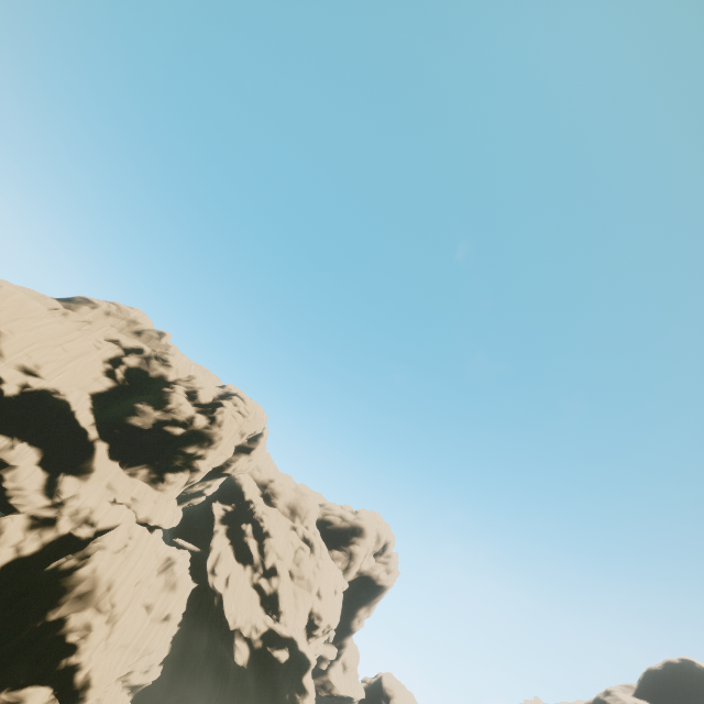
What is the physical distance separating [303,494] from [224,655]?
32.5 m

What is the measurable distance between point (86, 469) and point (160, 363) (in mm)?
17976

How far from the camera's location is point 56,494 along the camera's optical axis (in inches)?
1275

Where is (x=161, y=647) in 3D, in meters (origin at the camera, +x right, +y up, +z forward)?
(-20.54, -31.78, 37.88)

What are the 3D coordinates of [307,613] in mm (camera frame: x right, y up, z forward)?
(-6787, -39800, 53625)

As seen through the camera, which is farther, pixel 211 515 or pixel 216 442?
pixel 211 515

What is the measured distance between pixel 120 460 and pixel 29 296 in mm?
23820

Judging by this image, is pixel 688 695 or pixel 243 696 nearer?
pixel 243 696

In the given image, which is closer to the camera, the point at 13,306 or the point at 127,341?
the point at 13,306

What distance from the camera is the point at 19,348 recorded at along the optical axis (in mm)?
37531

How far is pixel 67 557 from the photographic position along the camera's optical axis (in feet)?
98.5

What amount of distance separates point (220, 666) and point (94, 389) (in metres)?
36.6

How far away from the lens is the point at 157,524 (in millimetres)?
37719

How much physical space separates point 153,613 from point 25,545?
606 inches

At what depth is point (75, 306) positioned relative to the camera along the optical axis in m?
50.3

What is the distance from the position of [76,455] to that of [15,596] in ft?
39.6

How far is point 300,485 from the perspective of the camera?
257 ft

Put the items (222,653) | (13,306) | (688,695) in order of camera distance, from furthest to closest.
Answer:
(688,695) > (222,653) > (13,306)

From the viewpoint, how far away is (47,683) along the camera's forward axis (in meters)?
28.7

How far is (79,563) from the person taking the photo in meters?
30.0

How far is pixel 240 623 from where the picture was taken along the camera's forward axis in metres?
43.7

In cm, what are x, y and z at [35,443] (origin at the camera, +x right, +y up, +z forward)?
(-3139, -912, 3494)

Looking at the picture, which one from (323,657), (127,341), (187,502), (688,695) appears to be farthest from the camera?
(323,657)
